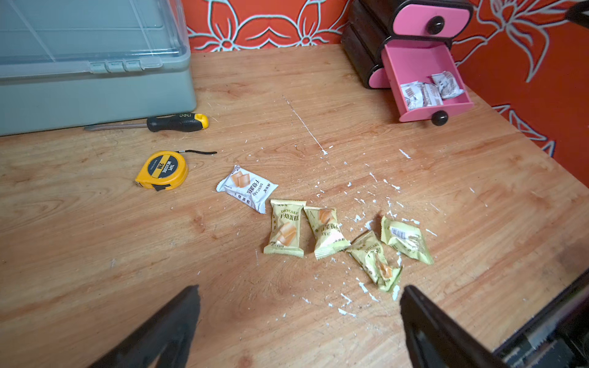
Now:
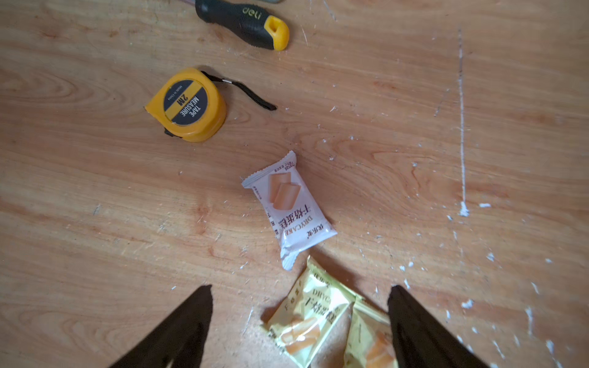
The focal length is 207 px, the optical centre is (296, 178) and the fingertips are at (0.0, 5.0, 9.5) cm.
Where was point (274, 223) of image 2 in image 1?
[244, 198]
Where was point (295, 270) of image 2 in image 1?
[268, 212]
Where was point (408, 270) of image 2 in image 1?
[319, 185]
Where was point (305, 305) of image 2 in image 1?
[281, 218]
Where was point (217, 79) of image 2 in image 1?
[176, 151]
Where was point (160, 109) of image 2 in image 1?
[147, 175]
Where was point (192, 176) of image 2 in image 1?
[181, 206]
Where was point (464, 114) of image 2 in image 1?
[303, 120]
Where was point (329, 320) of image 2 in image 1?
[296, 219]
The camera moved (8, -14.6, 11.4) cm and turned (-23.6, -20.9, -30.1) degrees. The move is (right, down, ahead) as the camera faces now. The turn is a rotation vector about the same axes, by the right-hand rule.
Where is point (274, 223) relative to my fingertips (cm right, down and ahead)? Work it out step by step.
Same point in image 1: (244, 198)
Lens distortion: small
Without the rotation = (244, 198) rotated by (23.6, 20.9, 30.1) degrees = (338, 104)
Shift in y = 104 - 223 = -119 px
Pixels from centre = 104 - 178 = -74 px
Depth = (focal length * move down - pixels from centre * move ahead) / shift = (207 * (-14.6) - (-74) * 11.4) / (-119) = (-3022.2 - (-843.6)) / (-119) = -2178.6 / (-119) = 18.3 cm
Right of the camera ~ -2.0 cm
Down from the camera ~ 3.8 cm
Offset = (right, down, depth) - fingertips = (-2.0, 3.8, 18.3) - (0.0, 5.0, 9.5) = (-2.0, -1.2, 8.8) cm
Between the fingers? no
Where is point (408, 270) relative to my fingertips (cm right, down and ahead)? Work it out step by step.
Same point in image 1: (319, 185)
Lens distortion: small
Without the rotation = (319, 185) rotated by (23.6, 20.9, 30.1) degrees = (421, 130)
Shift in y = 130 - 270 = -140 px
Pixels from centre = 130 - 178 = -48 px
Depth = (focal length * move down - pixels from centre * move ahead) / shift = (207 * (-14.6) - (-48) * 11.4) / (-140) = (-3022.2 - (-547.2)) / (-140) = -2475 / (-140) = 17.7 cm
Right of the camera ~ 9.6 cm
Down from the camera ~ 7.4 cm
Offset = (right, down, depth) - fingertips = (9.6, 7.4, 17.7) - (0.0, 5.0, 9.5) = (9.6, 2.4, 8.2) cm
Between the fingers? no
